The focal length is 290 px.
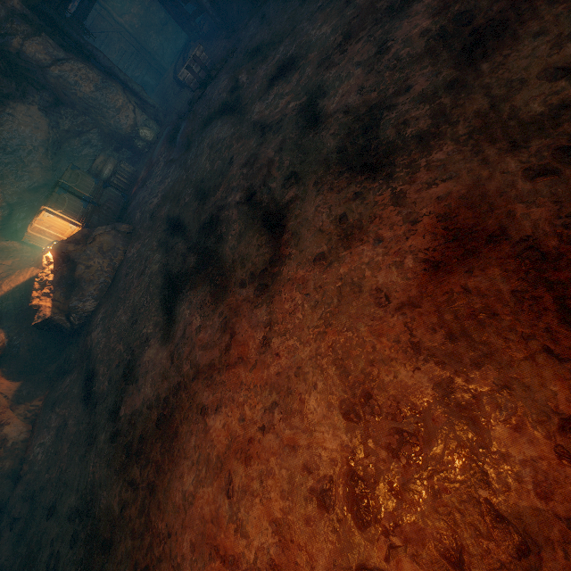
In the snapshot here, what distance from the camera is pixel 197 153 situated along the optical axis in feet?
22.9

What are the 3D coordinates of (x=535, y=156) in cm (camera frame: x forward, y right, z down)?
(200, 175, -90)

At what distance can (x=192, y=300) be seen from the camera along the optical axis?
4.48 meters

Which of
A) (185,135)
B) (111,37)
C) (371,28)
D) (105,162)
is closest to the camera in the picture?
(371,28)

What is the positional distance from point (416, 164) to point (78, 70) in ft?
39.8

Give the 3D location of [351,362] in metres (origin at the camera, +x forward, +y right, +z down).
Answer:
(2.33, 0.54, 0.63)

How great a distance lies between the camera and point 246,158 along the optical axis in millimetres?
5109

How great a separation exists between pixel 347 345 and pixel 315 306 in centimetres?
54

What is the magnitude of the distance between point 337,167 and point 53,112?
12.0m

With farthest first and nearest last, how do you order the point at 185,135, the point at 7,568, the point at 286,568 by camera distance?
the point at 185,135, the point at 7,568, the point at 286,568

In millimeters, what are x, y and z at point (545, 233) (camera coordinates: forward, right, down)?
(1816, 1655, -332)

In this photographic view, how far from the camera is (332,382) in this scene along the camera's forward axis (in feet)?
7.82

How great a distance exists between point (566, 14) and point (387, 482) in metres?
3.86

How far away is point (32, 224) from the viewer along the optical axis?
8219 mm

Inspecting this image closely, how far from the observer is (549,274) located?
1.74 metres

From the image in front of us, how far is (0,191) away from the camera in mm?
9320

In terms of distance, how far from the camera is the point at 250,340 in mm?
3229

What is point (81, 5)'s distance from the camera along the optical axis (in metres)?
11.1

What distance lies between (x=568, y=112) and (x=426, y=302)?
5.36 ft

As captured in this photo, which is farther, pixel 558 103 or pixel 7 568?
pixel 7 568

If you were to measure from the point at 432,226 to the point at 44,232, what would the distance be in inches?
414

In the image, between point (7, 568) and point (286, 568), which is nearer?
point (286, 568)

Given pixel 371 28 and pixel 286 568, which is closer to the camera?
pixel 286 568
